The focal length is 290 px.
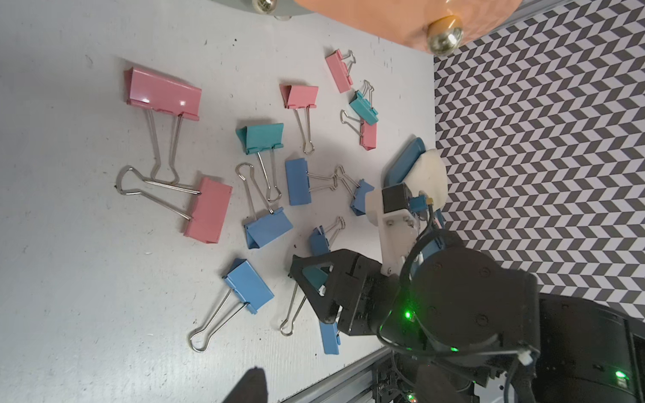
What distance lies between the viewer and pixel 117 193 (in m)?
0.216

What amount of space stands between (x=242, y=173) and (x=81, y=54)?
0.488 feet

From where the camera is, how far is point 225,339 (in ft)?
0.903

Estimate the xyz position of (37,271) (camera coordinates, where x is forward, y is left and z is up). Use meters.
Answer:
(0.180, 0.178, -0.041)

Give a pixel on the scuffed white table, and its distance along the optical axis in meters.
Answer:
(4, 202), 0.172 meters

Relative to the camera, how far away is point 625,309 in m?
0.583

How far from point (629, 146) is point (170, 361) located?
0.881 metres

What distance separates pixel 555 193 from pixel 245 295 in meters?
0.743

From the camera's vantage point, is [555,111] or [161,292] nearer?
[161,292]

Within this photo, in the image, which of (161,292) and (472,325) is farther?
(161,292)

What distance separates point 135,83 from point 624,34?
0.919 m

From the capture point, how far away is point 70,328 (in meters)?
0.190

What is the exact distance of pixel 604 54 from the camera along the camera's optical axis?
0.635 m

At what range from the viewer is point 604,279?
1.992 ft

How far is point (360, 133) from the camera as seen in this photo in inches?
19.37

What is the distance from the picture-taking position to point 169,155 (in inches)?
9.68

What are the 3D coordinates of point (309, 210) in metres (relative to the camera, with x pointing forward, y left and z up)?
(0.385, 0.016, -0.013)

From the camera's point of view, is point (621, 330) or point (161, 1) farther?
point (161, 1)
